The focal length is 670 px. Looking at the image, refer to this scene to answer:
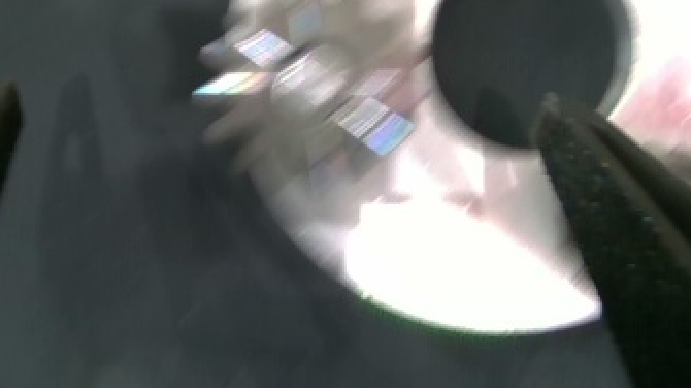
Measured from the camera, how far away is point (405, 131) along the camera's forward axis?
0.166 metres

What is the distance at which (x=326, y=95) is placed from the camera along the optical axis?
0.159 m

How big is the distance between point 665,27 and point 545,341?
8.5 cm

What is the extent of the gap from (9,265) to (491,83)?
0.431 ft

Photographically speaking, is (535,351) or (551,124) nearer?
(551,124)

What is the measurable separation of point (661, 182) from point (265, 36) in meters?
0.087

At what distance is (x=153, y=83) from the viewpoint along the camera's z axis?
15.9 centimetres

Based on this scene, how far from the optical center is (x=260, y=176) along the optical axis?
0.168 meters

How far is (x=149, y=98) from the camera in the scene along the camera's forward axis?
16.0cm

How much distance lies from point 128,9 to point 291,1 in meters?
0.040

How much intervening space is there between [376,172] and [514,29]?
0.048 m

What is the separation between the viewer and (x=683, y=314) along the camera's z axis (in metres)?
0.092

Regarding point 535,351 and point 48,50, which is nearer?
point 48,50

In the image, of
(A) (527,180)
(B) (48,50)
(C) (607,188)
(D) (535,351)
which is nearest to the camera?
(C) (607,188)

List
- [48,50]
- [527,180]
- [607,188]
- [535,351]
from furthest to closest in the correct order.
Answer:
[535,351], [527,180], [48,50], [607,188]

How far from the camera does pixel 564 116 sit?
0.400 ft

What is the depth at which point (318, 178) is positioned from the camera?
0.166 metres

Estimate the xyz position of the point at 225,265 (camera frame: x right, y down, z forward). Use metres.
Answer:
(-0.032, 0.018, 0.175)

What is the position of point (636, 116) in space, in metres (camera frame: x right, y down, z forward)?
(0.068, -0.019, 0.173)

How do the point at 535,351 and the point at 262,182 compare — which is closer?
the point at 262,182

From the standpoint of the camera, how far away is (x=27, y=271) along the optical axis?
167 mm

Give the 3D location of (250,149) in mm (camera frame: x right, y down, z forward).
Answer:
(-24, -11, 165)

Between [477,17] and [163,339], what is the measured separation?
115 mm
